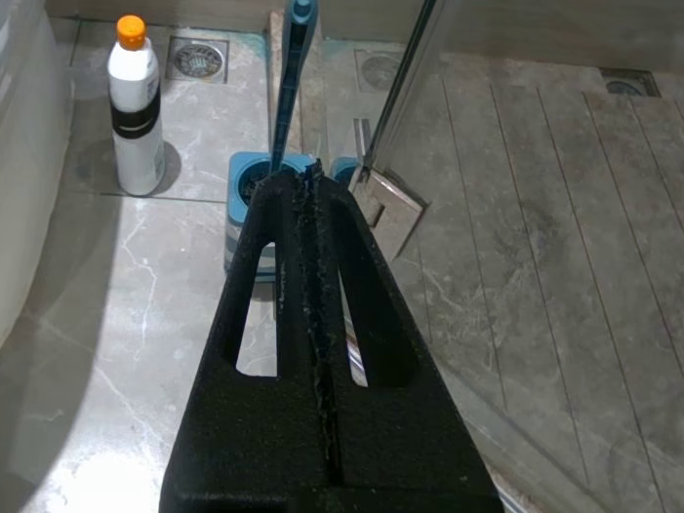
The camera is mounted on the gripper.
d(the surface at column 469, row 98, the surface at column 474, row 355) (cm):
39.8
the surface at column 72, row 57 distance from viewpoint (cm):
89.8
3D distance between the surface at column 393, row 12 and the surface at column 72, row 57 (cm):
48.9
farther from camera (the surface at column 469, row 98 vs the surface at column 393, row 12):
surface at column 393, row 12
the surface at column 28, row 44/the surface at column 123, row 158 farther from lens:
surface at column 123, row 158
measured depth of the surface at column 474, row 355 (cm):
76.1
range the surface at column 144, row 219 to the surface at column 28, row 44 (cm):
33.3
